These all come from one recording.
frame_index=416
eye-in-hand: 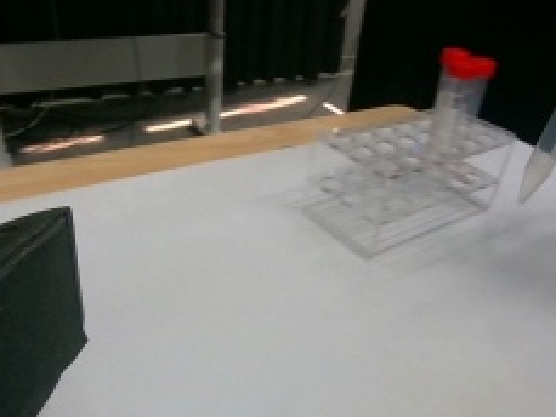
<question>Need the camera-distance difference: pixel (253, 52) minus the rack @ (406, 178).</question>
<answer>2.121 m</answer>
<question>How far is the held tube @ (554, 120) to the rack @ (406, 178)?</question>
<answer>0.099 m</answer>
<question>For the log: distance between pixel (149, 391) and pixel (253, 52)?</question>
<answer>2.372 m</answer>
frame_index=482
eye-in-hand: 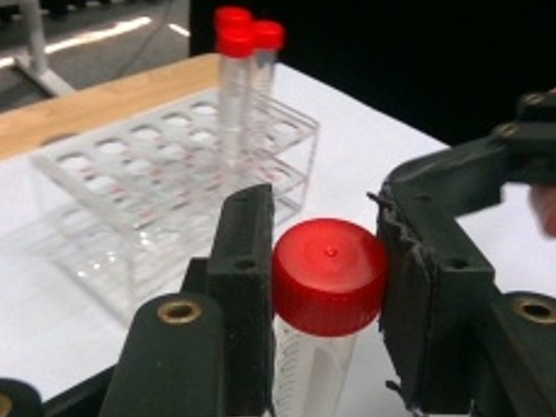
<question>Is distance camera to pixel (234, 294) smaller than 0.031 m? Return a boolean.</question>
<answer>false</answer>
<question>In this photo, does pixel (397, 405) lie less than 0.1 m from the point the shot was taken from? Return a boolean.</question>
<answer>false</answer>
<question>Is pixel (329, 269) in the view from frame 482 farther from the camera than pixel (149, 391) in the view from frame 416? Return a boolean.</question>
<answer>false</answer>
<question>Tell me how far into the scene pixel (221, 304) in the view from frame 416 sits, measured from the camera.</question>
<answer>0.336 m</answer>
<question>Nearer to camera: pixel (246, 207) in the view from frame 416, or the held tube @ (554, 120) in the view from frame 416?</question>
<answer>the held tube @ (554, 120) in the view from frame 416</answer>
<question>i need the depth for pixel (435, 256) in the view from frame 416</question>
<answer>0.406 m</answer>
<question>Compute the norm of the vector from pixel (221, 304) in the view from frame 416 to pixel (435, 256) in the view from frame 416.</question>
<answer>0.173 m</answer>
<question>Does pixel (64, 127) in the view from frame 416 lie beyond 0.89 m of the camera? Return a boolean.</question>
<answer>true</answer>
